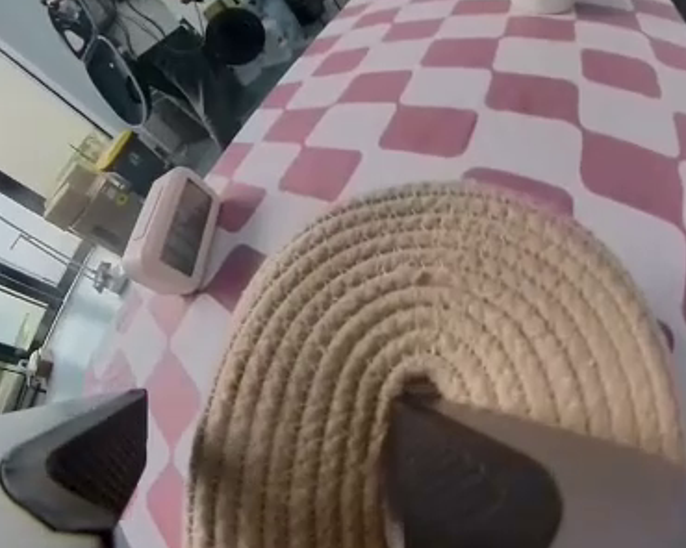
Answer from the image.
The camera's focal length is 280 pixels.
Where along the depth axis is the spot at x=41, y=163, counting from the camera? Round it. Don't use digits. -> one hundred forty-five centimetres
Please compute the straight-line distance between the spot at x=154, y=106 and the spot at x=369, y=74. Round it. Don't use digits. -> two hundred thirty-four centimetres
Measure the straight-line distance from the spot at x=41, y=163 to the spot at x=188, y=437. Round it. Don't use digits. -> three hundred two centimetres
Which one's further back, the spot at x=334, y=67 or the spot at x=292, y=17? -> the spot at x=292, y=17
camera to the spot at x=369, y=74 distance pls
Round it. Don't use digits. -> thirty-one centimetres
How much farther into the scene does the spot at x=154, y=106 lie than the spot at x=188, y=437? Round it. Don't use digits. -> one hundred fifty centimetres
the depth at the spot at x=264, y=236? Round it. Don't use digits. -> twenty-six centimetres
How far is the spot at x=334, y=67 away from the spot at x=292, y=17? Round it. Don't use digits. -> three hundred forty-four centimetres
